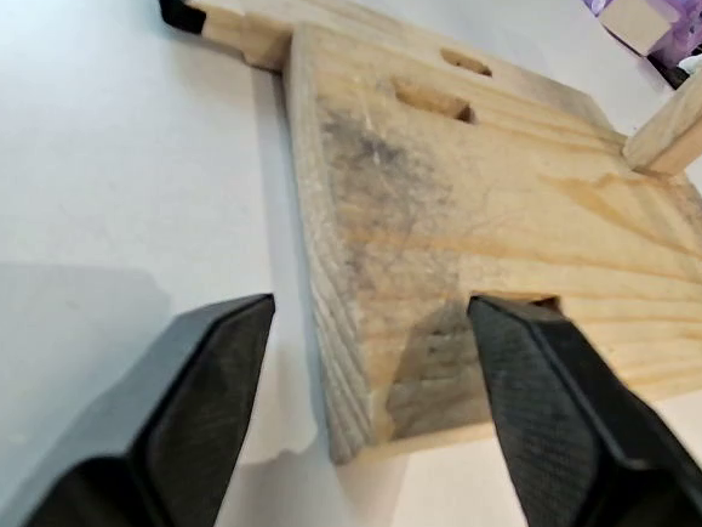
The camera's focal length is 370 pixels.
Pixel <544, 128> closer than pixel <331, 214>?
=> No
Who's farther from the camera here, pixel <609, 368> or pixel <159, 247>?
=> Pixel <159, 247>
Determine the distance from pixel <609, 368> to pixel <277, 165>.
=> 11.7 cm
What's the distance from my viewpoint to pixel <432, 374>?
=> 8.9 cm
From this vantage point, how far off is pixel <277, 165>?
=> 13.7 cm
